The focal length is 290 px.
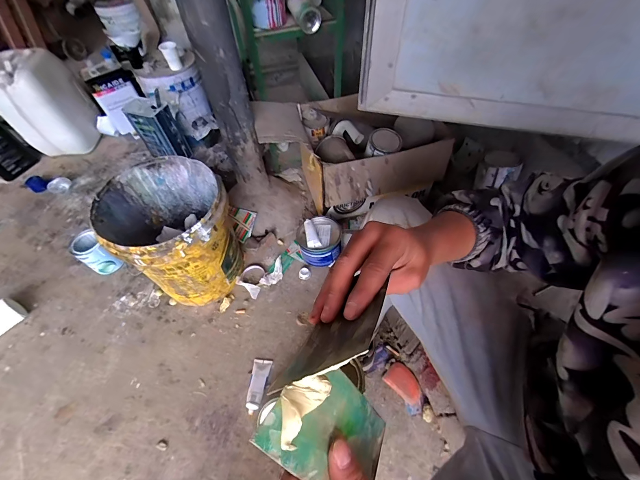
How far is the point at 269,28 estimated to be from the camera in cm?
85.2

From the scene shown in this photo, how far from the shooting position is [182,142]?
1.267 m

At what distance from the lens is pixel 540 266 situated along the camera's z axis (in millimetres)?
366

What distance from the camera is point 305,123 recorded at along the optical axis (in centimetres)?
103.2

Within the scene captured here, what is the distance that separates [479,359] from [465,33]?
50.0 cm

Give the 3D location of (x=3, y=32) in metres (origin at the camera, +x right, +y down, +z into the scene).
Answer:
(-1.811, -1.188, 1.656)

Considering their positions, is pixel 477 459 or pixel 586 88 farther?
pixel 586 88

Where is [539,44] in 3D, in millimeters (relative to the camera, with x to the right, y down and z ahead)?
(348, -310, 459)

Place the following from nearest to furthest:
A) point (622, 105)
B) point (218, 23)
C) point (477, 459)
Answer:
point (477, 459) < point (622, 105) < point (218, 23)

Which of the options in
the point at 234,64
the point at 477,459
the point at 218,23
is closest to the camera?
the point at 477,459

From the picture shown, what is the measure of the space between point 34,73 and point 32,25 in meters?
1.046

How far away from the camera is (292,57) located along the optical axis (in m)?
1.466

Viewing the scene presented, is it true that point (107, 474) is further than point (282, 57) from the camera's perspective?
No

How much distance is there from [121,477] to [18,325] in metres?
0.609

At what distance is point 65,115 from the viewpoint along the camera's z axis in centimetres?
123.6

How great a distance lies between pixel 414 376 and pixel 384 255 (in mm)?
699

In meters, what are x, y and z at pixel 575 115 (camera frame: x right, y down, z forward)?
(0.440, -0.214, 0.498)

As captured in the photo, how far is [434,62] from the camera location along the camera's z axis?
0.497 meters

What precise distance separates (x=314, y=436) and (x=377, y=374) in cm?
69.6

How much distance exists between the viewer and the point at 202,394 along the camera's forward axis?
2.599ft

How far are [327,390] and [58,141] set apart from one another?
67.02 inches

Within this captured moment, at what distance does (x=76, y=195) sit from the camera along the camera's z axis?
1.234 metres

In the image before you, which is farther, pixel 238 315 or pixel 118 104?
pixel 118 104
